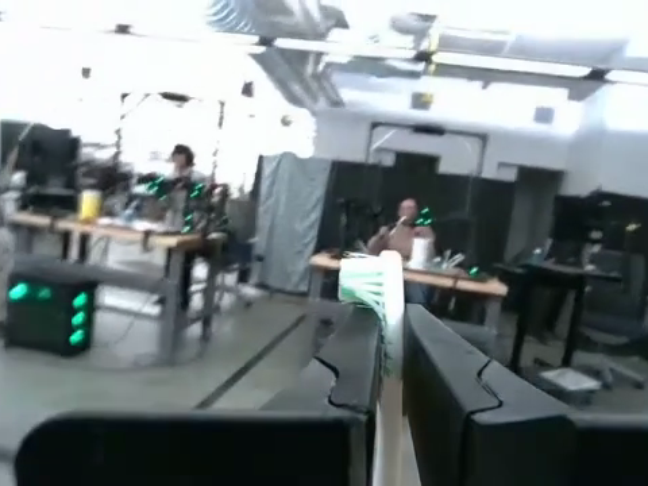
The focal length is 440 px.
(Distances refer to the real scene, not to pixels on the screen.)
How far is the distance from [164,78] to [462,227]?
323.0cm

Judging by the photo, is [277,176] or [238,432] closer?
[238,432]

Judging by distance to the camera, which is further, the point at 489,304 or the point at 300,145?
the point at 300,145

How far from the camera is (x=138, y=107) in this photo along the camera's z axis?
3.893 metres

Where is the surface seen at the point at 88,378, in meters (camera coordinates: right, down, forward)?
(-1.330, 0.769, 2.516)

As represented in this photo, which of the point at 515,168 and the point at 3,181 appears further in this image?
the point at 515,168

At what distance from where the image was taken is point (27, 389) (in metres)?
2.312

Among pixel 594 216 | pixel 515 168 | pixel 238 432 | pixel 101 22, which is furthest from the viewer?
pixel 515 168

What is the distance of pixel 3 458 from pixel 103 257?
5.811 ft

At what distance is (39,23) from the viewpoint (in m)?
4.130

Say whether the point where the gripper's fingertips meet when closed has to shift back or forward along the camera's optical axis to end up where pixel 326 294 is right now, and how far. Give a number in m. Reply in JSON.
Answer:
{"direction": "forward", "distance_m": 2.841}

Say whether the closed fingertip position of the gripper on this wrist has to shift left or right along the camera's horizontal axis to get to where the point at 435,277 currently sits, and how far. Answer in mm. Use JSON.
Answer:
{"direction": "right", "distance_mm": 681}

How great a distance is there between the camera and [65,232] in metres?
3.129

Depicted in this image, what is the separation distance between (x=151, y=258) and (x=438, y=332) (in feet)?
10.833

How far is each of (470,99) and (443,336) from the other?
517.3 cm

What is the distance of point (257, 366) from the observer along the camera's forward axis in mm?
3020

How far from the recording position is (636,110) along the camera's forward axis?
4.268 meters

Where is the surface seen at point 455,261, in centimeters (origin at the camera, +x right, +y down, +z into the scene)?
(93.2, 12.9, 304.8)

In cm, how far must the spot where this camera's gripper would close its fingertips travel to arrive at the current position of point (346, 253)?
301.8

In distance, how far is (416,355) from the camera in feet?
0.268

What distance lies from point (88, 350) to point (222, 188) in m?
1.560

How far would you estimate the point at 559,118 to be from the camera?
450.4 centimetres

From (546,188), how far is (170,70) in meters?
4.039

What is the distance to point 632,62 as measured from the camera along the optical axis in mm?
3662

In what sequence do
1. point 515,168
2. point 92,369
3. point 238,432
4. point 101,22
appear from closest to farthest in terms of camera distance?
1. point 238,432
2. point 92,369
3. point 101,22
4. point 515,168

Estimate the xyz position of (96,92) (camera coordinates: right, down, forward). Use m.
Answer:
(-2.155, -1.428, 4.245)

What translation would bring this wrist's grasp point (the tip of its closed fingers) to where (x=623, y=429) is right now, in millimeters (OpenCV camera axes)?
(9, -5, -75)
